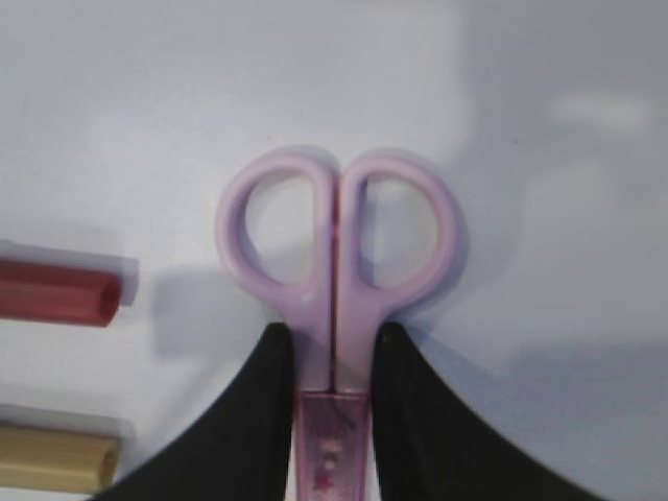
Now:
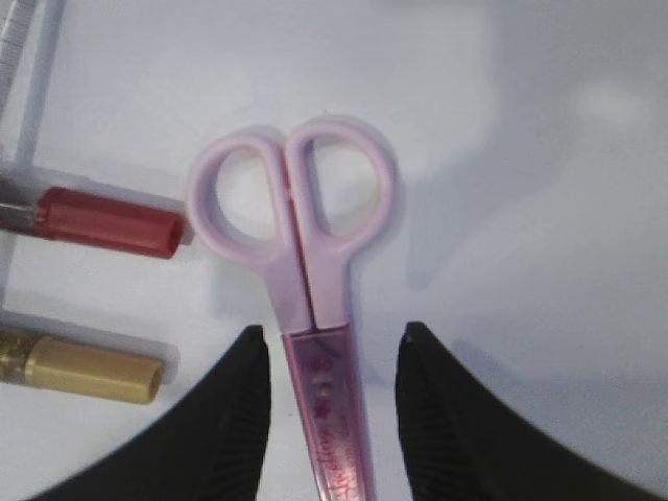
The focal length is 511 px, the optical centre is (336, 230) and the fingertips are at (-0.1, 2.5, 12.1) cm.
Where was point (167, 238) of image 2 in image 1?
[98, 304]
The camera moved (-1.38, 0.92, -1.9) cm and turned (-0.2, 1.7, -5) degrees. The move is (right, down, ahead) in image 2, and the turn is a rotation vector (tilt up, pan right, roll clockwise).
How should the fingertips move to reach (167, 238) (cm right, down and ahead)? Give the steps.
Match in image 1: (98, 304)
Lens distortion: small
Without the rotation = (98, 304) rotated by (0.2, -1.7, 5) degrees = (74, 281)
Parallax in x = 74 - 167 = -93 px
Pixels from centre = 74 - 336 = -262 px
Depth = (focal length * move right - pixels from centre * move ahead) / parallax = (511 * (-1.38) - (-262) * (-1.9)) / (-93) = (-705.18 - 497.8) / (-93) = -1202.98 / (-93) = 12.9 cm
Right of the camera = (x - centre x) * depth / focal length = (167 - 336) * 12.9 / 511 = -4.3 cm
Down from the camera = (y - centre y) * depth / focal length = (238 - 230) * 12.9 / 511 = 0.2 cm
Offset = (right, down, depth) - fingertips = (-4.3, 0.2, 12.9) - (-0.1, 2.5, 12.1) = (-4.2, -2.3, 0.8) cm
Between the fingers? no
